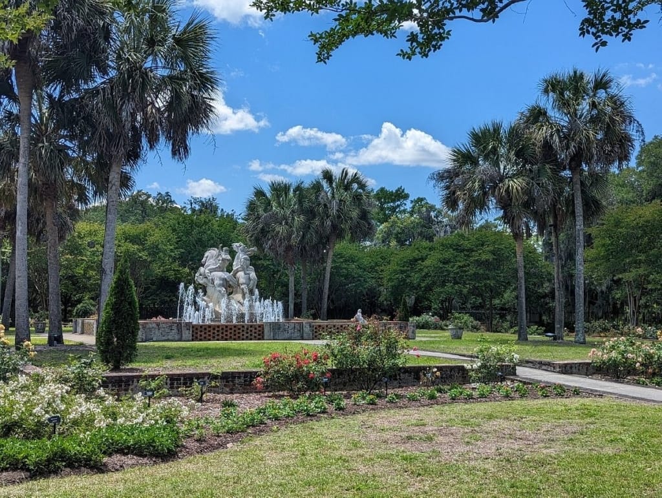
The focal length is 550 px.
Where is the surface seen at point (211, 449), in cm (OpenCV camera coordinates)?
(-111, 186, 505)

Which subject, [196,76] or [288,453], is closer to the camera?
[288,453]

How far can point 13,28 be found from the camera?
246 inches

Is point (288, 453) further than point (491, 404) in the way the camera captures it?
No

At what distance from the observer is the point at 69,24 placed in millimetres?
13523

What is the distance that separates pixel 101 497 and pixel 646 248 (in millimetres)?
26139

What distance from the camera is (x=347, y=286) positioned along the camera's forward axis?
39031 millimetres

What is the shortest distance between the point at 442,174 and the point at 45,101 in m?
14.3

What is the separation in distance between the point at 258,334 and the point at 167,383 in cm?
1297

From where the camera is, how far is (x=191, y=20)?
49.2 ft

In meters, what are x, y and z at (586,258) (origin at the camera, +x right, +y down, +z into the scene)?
(12.88, 0.46, 27.47)

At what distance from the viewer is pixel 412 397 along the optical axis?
7.72 meters

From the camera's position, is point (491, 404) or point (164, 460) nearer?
point (164, 460)

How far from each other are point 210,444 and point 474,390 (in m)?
4.82

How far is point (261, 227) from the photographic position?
30891 millimetres

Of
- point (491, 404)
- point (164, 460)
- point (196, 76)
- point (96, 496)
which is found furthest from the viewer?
point (196, 76)

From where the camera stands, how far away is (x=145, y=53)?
14.6m

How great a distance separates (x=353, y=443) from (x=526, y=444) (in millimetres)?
1622

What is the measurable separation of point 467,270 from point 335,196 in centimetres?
851

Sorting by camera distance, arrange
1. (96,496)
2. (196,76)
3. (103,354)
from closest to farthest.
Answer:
1. (96,496)
2. (103,354)
3. (196,76)

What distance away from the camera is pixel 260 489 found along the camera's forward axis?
12.4ft

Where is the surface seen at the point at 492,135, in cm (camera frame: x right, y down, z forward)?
(613, -430, 2062)

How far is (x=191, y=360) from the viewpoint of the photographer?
40.1ft
